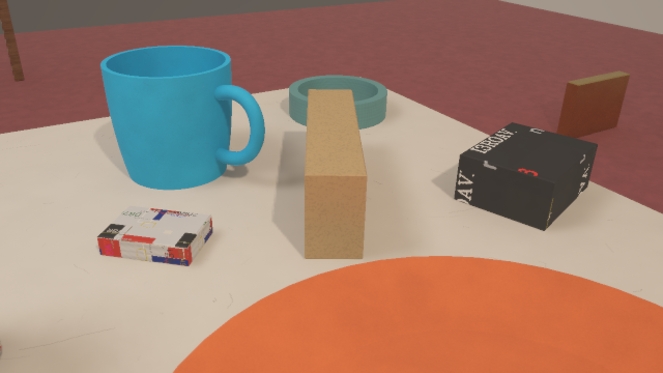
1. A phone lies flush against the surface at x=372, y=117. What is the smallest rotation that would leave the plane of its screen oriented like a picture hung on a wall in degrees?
About 0 deg
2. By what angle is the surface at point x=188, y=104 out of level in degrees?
About 88 deg
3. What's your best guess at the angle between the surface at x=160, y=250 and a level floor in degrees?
About 89 deg
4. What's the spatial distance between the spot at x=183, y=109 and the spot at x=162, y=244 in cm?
About 10.0 centimeters
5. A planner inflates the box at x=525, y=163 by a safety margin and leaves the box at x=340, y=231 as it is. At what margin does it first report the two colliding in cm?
About 6.9 centimeters
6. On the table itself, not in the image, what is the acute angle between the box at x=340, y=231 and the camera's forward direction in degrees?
About 2 deg
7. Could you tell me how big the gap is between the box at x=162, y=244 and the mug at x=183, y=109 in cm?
About 4.5 centimeters
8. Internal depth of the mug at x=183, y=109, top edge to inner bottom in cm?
About 7.9 centimeters
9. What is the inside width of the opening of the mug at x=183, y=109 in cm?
About 8.0 centimeters
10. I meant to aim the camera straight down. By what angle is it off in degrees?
About 63 deg
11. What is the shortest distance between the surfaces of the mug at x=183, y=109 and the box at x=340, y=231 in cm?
About 2.8 centimeters
